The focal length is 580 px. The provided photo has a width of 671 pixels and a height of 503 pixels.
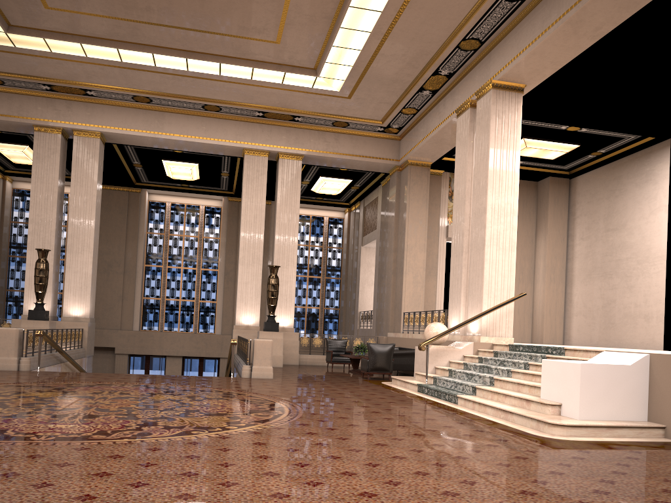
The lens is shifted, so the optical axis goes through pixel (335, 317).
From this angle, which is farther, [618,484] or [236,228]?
[236,228]

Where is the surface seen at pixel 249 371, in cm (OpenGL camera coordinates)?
(-177, -110, -1194)

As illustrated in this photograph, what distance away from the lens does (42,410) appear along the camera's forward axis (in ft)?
21.2

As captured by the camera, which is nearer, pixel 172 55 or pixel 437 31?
pixel 437 31

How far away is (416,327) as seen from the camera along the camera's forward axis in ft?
52.6

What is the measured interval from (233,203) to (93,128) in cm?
805

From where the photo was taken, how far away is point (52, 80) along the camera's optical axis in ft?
49.7

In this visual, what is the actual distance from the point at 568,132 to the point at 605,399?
34.2 ft

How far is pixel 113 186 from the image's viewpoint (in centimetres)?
2275

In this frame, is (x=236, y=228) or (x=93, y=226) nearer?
(x=93, y=226)

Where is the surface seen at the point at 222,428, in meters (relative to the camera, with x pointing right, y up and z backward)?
(-1.16, -1.13, -5.90)

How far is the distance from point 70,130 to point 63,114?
45 centimetres

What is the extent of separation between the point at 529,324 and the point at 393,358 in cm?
704

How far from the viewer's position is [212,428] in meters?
5.87

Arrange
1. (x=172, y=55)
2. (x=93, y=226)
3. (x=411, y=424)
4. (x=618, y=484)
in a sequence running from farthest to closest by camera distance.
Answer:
(x=93, y=226)
(x=172, y=55)
(x=411, y=424)
(x=618, y=484)

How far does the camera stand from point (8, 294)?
2255 cm

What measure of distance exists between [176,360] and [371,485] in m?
20.2

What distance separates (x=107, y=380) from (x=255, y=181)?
29.7 feet

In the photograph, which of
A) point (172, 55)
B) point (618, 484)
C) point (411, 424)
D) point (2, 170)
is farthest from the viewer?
point (2, 170)

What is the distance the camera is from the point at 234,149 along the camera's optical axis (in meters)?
17.3

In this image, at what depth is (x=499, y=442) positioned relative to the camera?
19.2ft

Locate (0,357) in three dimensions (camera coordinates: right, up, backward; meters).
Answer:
(-6.34, -0.75, -10.94)

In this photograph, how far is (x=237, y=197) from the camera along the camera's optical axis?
23676 millimetres
